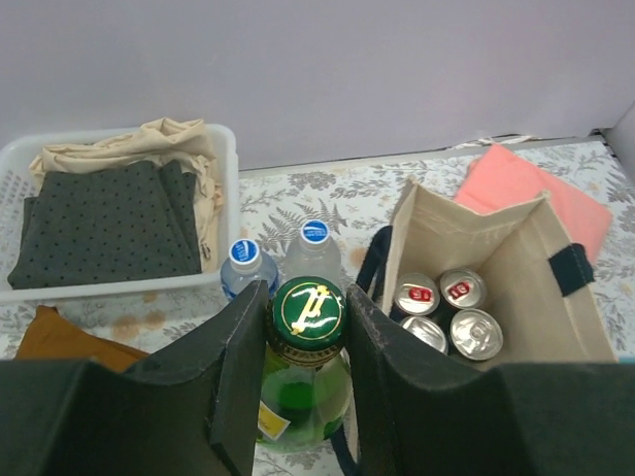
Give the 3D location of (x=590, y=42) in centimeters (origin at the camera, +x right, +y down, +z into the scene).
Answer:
(41.3, -29.6, 61.9)

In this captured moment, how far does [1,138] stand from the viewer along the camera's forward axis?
586 mm

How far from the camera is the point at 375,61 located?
1.911 ft

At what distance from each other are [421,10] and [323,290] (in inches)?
20.61

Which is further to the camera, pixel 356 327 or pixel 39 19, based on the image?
pixel 39 19

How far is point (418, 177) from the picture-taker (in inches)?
28.07

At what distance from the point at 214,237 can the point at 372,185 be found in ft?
0.919

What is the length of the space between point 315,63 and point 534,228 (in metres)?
0.364

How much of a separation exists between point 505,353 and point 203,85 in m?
0.513

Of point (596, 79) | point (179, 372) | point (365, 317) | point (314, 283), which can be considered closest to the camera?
point (179, 372)

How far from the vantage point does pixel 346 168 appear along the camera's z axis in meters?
0.718

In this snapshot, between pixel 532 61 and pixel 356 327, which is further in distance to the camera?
pixel 532 61

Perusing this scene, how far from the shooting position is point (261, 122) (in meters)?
0.643

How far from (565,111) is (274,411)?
807 millimetres

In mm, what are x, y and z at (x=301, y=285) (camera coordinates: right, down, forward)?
(-5, 16, 131)

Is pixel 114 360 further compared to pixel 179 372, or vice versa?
pixel 114 360

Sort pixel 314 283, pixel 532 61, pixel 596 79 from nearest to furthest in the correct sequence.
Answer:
pixel 314 283, pixel 532 61, pixel 596 79

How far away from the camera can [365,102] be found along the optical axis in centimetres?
64.6

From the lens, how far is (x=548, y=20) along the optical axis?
0.573 meters

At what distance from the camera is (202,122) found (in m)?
0.588

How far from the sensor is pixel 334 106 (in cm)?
64.1

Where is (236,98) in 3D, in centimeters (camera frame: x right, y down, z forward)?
(-12.0, -20.6, 59.6)

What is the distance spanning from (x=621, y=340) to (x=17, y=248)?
0.862 meters
